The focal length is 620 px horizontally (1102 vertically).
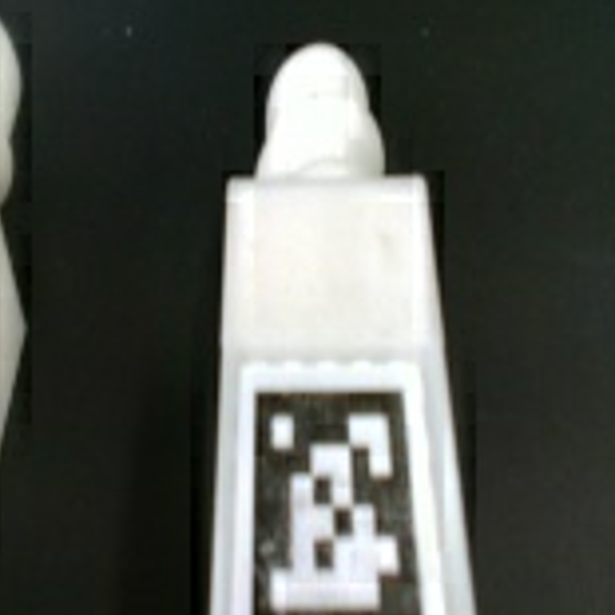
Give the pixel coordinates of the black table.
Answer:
(577,156)

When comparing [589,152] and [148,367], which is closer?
[148,367]

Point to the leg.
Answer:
(335, 394)

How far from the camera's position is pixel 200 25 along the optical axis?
0.522 ft

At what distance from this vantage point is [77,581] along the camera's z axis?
10.3 cm

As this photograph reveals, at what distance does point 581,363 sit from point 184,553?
82 mm

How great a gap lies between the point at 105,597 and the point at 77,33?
86mm

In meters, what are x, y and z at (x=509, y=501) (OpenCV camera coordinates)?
(0.037, 0.020, 0.115)

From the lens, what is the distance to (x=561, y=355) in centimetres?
12.9

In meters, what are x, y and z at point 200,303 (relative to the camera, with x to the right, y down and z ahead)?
(-0.022, 0.000, 0.126)

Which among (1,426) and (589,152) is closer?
(1,426)

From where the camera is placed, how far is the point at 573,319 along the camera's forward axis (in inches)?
5.23

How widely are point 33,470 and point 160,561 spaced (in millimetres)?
25

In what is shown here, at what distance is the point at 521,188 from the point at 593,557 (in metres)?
0.053

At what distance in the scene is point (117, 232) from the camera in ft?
0.431

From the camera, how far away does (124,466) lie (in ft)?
0.365

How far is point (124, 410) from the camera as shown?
0.379 feet

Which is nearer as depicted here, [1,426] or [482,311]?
[1,426]

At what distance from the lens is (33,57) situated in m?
0.150
